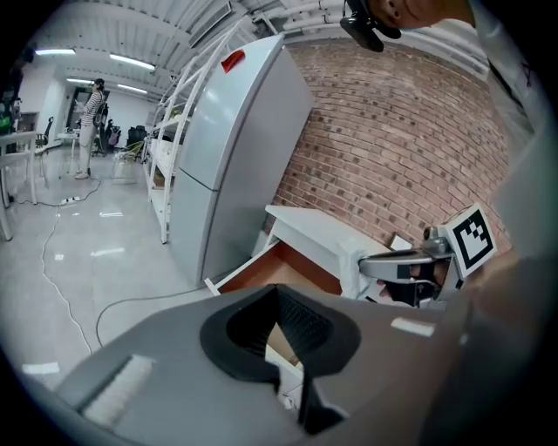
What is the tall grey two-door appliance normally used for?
It is normally used to keep food and drinks cold.
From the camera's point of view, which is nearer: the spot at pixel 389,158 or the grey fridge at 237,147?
The grey fridge at 237,147 sits closer.
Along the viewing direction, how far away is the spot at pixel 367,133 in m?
Approximately 0.664 m.
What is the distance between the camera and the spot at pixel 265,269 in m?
It's roughly 0.494 m from the lens.
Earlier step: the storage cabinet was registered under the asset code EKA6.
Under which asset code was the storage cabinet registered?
EKA6
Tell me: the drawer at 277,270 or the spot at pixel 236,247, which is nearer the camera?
That's the drawer at 277,270.
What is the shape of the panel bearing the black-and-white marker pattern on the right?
Square
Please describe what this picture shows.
A wide-angle view from a gripper shows a bright indoor workspace with a tall grey fridge, a white cabinet with an open drawer, a brick-patterned wall and a person standing in the background.
